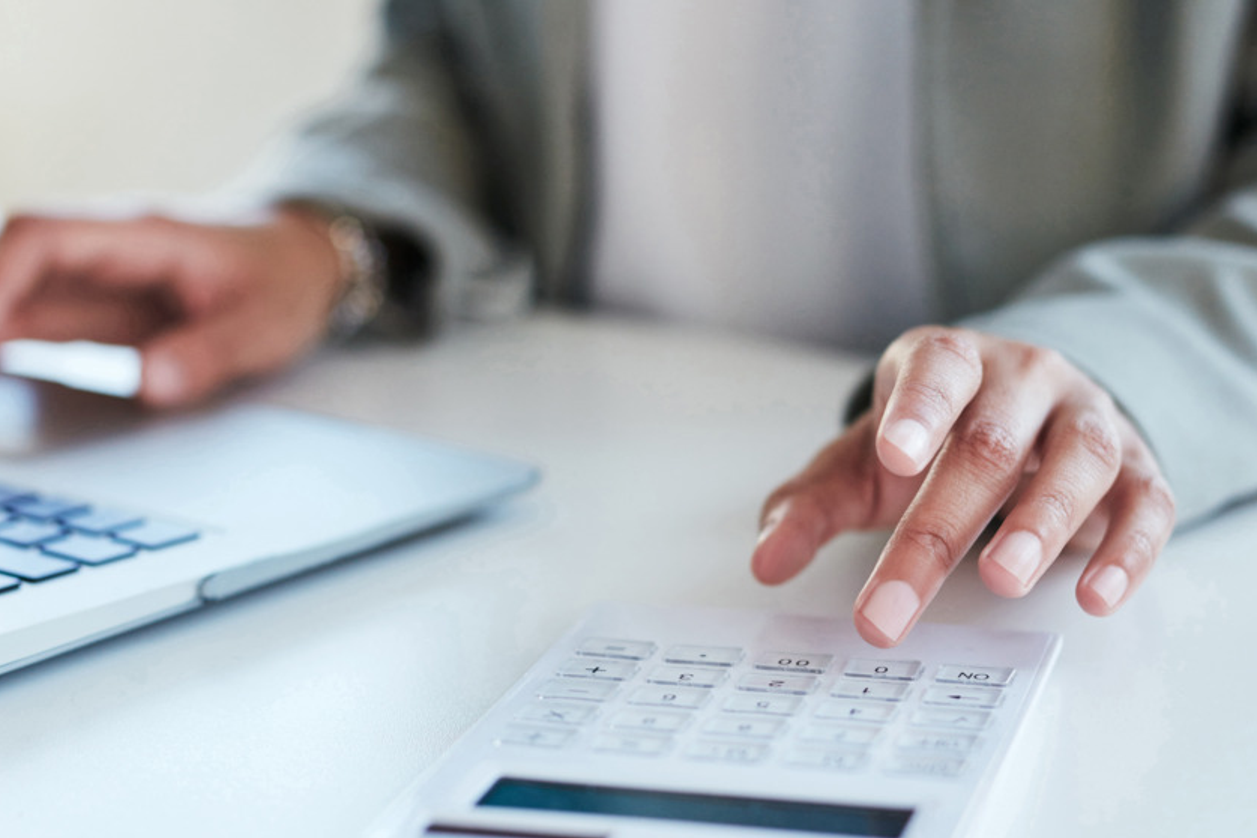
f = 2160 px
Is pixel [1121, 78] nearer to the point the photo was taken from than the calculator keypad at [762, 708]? nope
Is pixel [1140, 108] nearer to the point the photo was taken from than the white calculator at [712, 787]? nope
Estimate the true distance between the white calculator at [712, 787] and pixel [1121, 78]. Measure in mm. 508 mm or so.
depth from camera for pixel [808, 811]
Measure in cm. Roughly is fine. Around 40 cm.
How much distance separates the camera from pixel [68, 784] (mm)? 460 mm.
